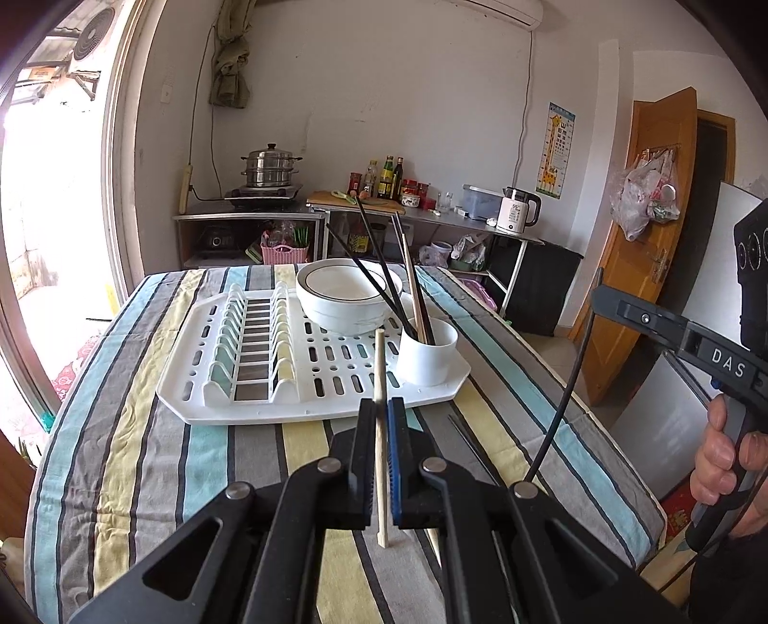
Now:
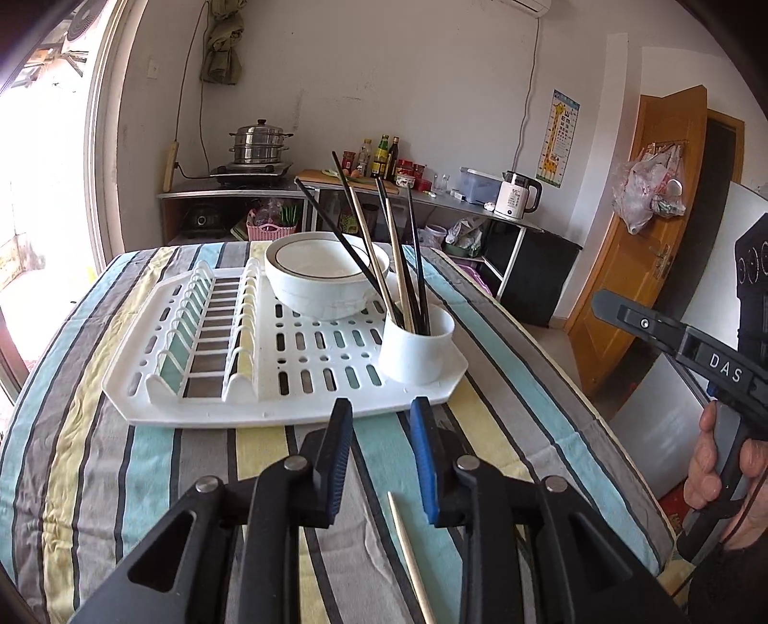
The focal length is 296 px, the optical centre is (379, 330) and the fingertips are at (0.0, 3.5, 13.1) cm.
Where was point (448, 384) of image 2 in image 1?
[453, 385]
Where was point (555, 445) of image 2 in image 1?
[547, 434]
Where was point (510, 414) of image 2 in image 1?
[507, 409]
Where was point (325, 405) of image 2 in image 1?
[355, 403]
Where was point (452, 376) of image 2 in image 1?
[457, 378]
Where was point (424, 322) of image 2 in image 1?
[432, 335]
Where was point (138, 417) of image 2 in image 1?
[194, 417]
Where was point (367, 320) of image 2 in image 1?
[385, 334]
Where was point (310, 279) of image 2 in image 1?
[337, 301]
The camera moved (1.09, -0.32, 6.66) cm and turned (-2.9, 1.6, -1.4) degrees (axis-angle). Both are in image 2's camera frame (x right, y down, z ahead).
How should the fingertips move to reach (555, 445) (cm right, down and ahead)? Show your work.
Same point in image 1: (547, 434)
Lens distortion: too large to triangulate
Estimated depth ≈ 26.4 cm
Right of the camera ≈ 19.2 cm
Down from the camera ≈ 12.6 cm
Offset = (right, down, depth) − fingertips = (19.2, 12.6, 26.4) − (0.0, 3.5, 13.1) = (19.2, 9.1, 13.3) cm
Would the fingertips close on that exact spot? no
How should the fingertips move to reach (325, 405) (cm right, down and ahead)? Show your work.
Same point in image 1: (355, 403)
Lens distortion: too large to triangulate
Estimated depth ≈ 25.1 cm
Right of the camera ≈ -4.7 cm
Down from the camera ≈ 6.6 cm
Offset = (right, down, depth) − fingertips = (-4.7, 6.6, 25.1) − (0.0, 3.5, 13.1) = (-4.7, 3.1, 12.0) cm
Would the fingertips close on that exact spot? no
